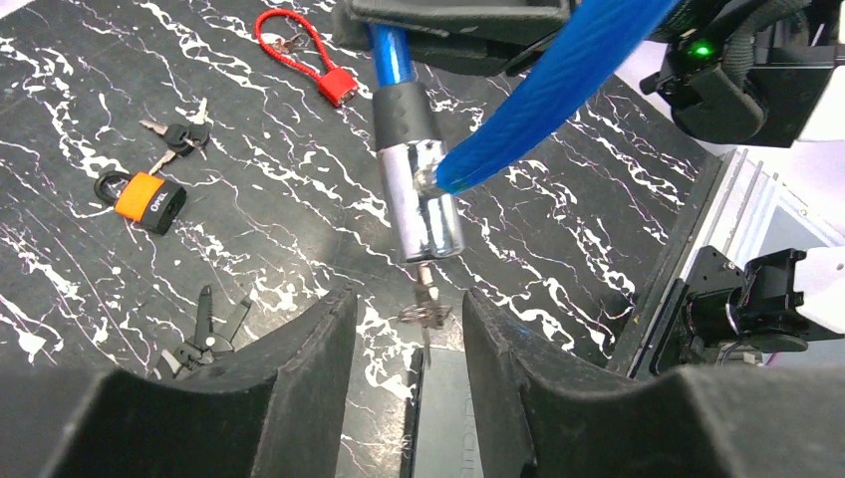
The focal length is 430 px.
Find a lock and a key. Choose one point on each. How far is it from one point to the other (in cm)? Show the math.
Lock: at (150, 201), depth ≈ 37.8 cm
Key: at (168, 156), depth ≈ 41.2 cm
Difference across the image ≈ 4.7 cm
Depth difference = 41.2 - 37.8 = 3.4 cm
Total distance = sqrt(difference across the image^2 + depth difference^2) = sqrt(4.7^2 + 3.4^2) = 5.8 cm
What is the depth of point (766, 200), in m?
0.621
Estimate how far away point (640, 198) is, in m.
0.560
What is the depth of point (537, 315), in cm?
47.3
